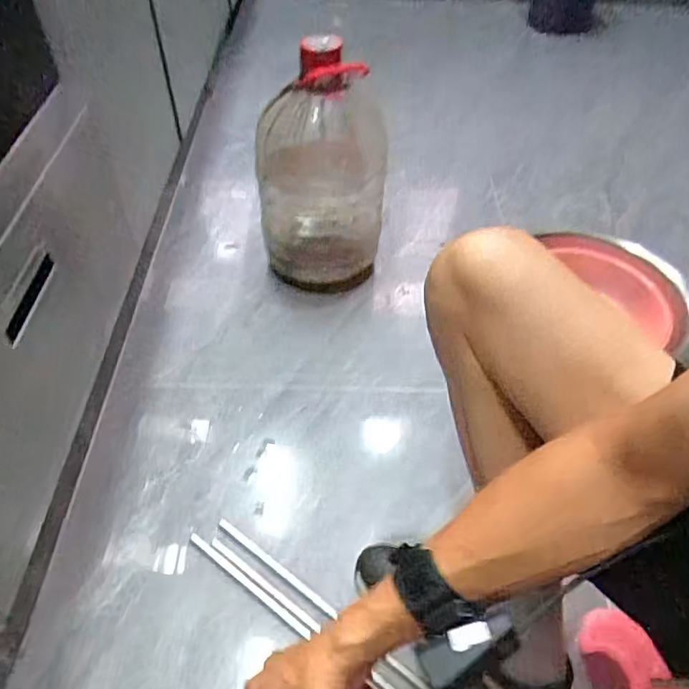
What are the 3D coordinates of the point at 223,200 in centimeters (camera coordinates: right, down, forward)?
(-29.1, -34.6, 132.3)

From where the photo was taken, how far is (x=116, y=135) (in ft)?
4.663

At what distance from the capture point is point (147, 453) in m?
0.856

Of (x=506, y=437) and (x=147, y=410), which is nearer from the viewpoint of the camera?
(x=506, y=437)

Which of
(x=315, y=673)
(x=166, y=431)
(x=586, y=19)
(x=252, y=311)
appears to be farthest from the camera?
(x=586, y=19)

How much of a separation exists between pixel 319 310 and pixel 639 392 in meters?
0.653

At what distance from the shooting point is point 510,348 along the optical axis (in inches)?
18.40

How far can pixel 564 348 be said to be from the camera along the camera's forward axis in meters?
0.462

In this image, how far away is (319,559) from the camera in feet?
2.450

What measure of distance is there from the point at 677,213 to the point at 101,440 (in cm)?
158.2

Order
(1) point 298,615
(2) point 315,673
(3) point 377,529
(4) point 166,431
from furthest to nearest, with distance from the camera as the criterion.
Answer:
(4) point 166,431, (3) point 377,529, (1) point 298,615, (2) point 315,673

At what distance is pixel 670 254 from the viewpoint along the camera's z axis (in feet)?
5.194

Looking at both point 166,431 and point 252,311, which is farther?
point 252,311

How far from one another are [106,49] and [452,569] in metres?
1.268

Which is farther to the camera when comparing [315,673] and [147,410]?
[147,410]

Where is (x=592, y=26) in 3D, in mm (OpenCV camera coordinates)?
(757, -969, 1685)

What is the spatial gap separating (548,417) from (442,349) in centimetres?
10.8

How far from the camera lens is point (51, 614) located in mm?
685

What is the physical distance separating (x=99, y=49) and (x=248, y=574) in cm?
112.4

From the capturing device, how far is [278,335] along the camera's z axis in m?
0.980

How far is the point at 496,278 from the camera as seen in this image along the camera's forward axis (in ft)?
1.514

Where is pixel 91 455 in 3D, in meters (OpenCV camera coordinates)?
(-0.393, 0.173, 0.857)

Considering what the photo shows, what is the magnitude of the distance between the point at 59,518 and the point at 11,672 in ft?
0.658
